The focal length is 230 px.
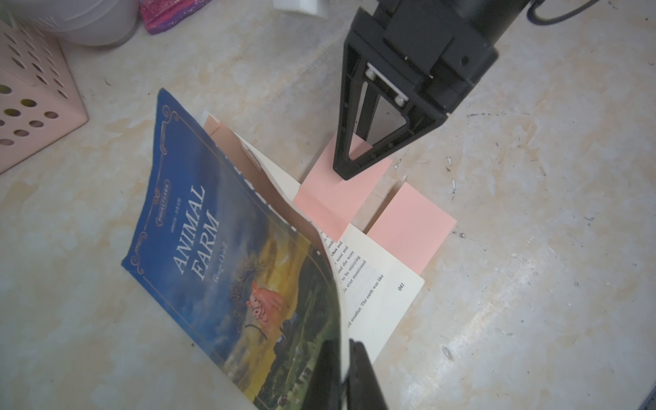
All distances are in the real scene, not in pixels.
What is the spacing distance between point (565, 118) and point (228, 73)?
31.4 cm

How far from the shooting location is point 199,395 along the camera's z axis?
0.554 feet

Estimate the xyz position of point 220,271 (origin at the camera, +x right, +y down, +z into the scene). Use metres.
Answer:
(-0.090, 0.045, 0.184)

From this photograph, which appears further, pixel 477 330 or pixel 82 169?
pixel 82 169

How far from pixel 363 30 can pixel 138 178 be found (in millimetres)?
226

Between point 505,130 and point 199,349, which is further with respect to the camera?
point 505,130

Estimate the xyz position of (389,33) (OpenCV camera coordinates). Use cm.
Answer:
(2.5, -7.4, 10.1)

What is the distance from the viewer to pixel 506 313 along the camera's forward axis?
0.169 m

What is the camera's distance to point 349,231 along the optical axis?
0.185 meters

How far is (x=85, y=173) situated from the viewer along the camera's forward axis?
0.709 feet

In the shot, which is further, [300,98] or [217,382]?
[300,98]

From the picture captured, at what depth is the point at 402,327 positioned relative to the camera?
17.1 cm

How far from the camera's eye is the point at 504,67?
0.213 metres

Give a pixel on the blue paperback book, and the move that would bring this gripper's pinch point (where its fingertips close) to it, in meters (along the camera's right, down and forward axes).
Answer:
(213, 248), offset (-0.096, -0.022, 0.090)

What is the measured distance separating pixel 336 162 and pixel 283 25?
6.84 inches

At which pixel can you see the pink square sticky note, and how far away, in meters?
(340, 191), 0.189 meters

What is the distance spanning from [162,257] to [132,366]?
79 millimetres

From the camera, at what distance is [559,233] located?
0.588 feet

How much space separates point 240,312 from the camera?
0.177 meters
